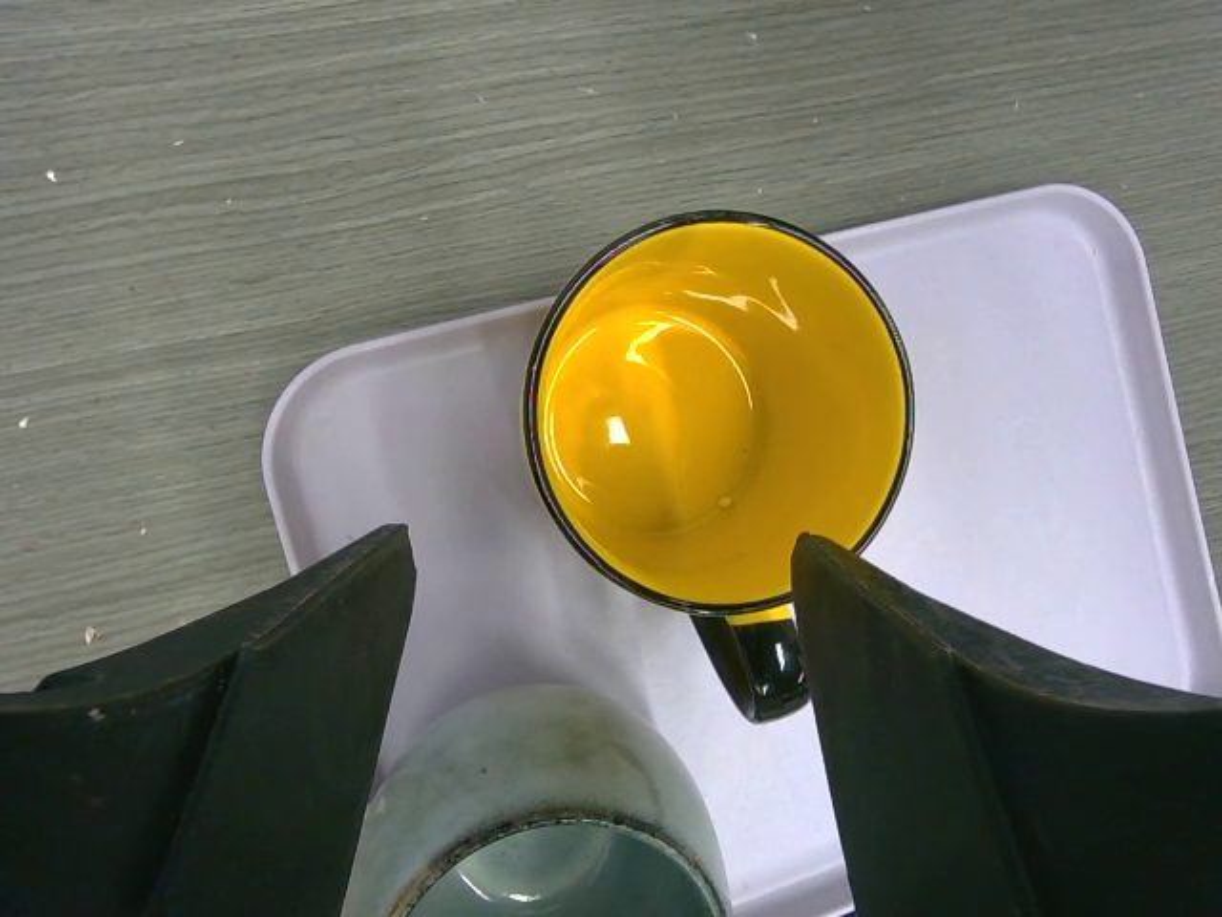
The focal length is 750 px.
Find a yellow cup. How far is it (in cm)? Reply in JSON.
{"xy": [718, 381], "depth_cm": 23.9}
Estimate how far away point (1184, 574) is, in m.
0.280
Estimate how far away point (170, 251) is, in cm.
22.2
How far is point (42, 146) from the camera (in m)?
0.216
